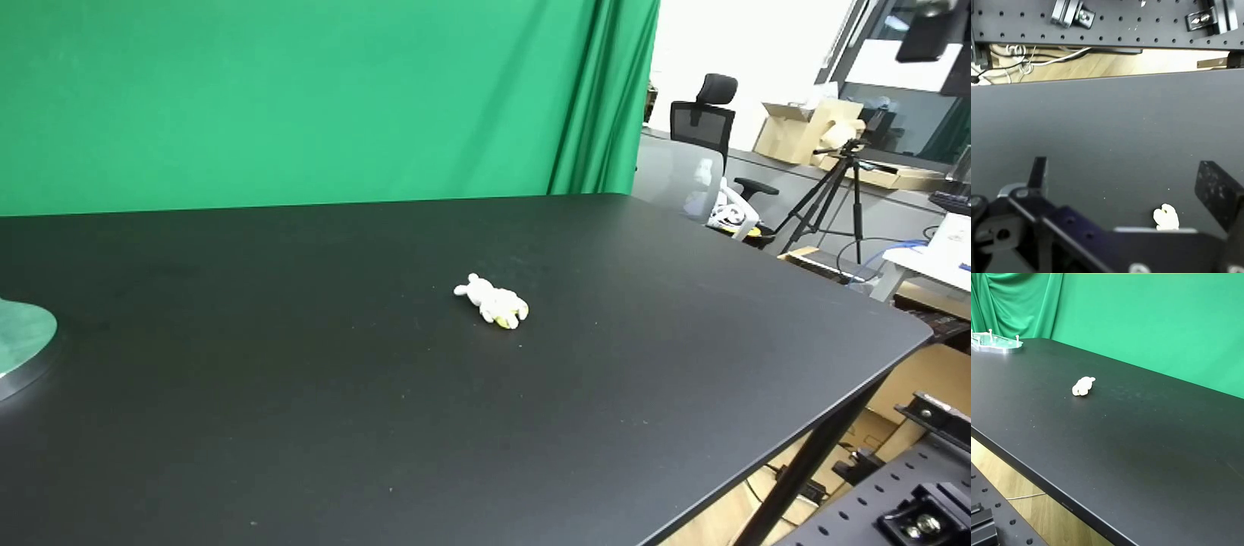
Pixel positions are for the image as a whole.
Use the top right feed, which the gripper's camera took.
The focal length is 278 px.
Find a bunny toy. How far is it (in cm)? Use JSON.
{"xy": [1165, 217], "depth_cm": 52.5}
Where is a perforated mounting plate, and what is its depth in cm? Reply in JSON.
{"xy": [1111, 32], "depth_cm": 44.1}
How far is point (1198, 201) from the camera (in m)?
0.53
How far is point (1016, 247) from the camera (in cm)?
11.5
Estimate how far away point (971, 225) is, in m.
0.09
